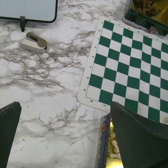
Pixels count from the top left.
**How far is it from the fingertips to the board at pixel (132, 66)? Reply in plain English.**
I estimate 38.2 cm.

